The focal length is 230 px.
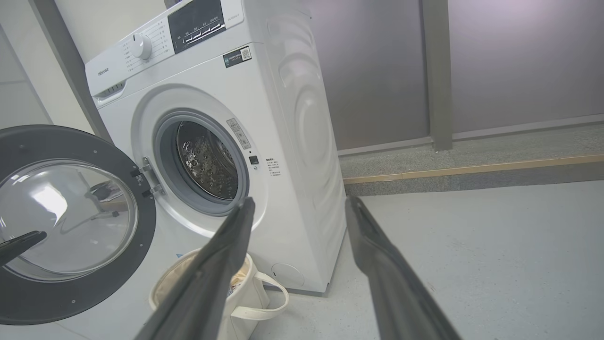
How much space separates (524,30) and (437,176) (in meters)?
0.77

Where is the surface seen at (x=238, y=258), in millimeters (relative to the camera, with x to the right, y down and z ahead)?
(-24, 34, 89)

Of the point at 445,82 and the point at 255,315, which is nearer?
the point at 255,315

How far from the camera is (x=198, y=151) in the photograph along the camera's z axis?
2.494 ft

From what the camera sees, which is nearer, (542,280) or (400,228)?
(542,280)

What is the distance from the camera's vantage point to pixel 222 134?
0.59 meters

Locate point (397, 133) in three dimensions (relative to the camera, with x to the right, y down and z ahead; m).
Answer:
(0.583, -0.220, 1.388)

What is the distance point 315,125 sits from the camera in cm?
73.4

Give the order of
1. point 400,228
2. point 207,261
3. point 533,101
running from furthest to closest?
point 533,101 > point 400,228 > point 207,261

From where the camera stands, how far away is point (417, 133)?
4.457ft

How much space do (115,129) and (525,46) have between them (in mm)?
1685

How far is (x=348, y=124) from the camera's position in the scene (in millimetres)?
1452

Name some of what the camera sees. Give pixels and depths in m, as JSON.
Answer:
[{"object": "basket", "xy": [247, 295], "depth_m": 0.585}, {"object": "washing machine door", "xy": [75, 212], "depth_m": 0.549}]

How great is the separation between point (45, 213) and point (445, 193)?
1.36 m

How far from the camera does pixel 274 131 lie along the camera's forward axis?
51.7cm

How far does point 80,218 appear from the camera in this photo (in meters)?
0.56

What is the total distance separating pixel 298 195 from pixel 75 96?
2166mm

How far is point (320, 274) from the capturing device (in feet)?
2.18
